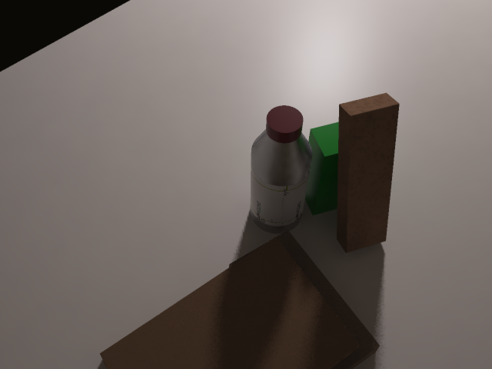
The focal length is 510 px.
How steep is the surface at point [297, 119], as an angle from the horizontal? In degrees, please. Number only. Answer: 0
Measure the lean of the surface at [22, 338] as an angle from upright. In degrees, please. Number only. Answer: 90
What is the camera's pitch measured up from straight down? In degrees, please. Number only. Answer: 35
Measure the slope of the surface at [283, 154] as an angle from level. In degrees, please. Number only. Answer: 63
